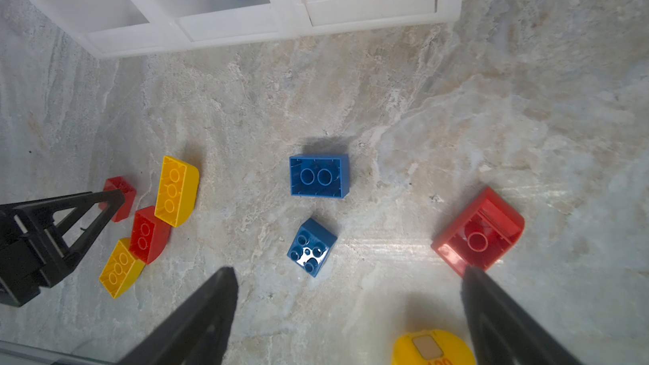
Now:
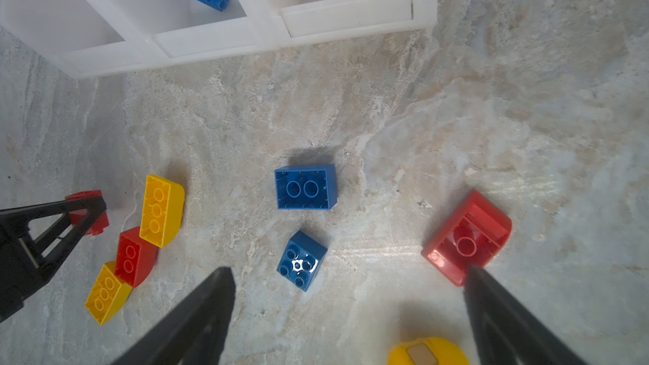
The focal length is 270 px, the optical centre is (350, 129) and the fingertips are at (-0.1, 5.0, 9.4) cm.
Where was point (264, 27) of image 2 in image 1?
[287, 14]
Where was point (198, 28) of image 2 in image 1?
[221, 13]
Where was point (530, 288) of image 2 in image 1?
[539, 287]
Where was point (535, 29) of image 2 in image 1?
[559, 28]
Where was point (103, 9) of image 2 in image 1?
out of view
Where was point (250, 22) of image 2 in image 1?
[273, 9]
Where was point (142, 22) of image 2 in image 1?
[167, 5]
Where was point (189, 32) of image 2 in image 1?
[212, 17]
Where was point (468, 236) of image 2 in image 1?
[480, 231]
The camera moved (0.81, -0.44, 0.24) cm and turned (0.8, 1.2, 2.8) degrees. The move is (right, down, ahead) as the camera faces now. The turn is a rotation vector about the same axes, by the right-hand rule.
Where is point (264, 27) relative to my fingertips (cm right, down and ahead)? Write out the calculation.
In image 1: (287, 14)
Lens distortion: small
With the camera's turn undone = (287, 14) rotated by (-0.8, -1.2, -2.8) degrees = (276, 21)
Shift in x = 276 - 264 = 12 px
Pixels from centre = 276 - 350 = -74 px
Depth = (focal length * move right - pixels from centre * move ahead) / shift = (270 * 0.81 - (-74) * 0.24) / 12 = (218.7 - (-17.76)) / 12 = 236.46 / 12 = 19.7 cm
Right of the camera ≈ -6.2 cm
Down from the camera ≈ -7.0 cm
From the fingertips = (right, down, depth) - fingertips = (-6.2, -7.0, 19.7) - (-0.1, 5.0, 9.4) = (-6.1, -12.0, 10.3) cm
Would closing now pinch that exact spot? no
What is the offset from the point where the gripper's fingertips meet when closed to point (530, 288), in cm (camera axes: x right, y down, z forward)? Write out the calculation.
In image 1: (539, 287)
Lens distortion: small, but non-square pixels can throw off triangulation
Depth by eye ≈ 19.9 cm
Right of the camera ≈ 13.4 cm
Down from the camera ≈ 11.0 cm
From the fingertips = (right, down, depth) - fingertips = (13.4, 11.0, 19.9) - (-0.1, 5.0, 9.4) = (13.5, 6.0, 10.5) cm
Would closing now pinch that exact spot? no
